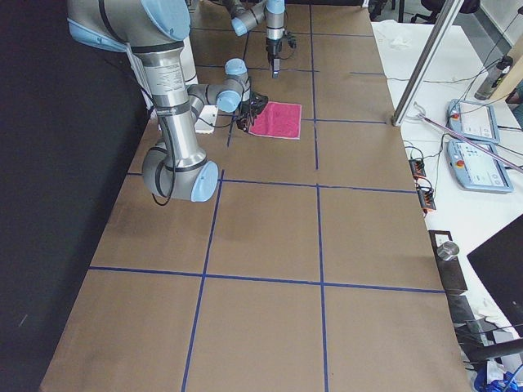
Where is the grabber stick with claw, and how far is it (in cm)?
(423, 117), 162.8 cm
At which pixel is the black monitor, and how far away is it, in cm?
(499, 259), 87.8 cm
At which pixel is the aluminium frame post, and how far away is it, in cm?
(422, 70), 119.3 cm
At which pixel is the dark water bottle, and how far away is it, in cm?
(504, 64), 155.9 cm
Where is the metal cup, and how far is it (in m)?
(447, 251), 1.086 m
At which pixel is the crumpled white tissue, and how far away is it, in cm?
(401, 43), 203.2 cm
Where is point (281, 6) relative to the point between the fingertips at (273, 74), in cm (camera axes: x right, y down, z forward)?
2.5, -19.5, -23.0
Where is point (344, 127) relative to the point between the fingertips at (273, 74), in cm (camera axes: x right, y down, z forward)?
33.8, 26.9, -3.8
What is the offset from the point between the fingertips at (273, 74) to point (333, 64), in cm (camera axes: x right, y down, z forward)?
36.0, -16.2, 26.1
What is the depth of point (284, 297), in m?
0.981
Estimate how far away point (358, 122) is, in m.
1.455
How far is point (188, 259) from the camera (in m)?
1.058
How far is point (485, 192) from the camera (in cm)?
133.9
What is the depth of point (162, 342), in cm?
90.7
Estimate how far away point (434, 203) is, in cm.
128.0
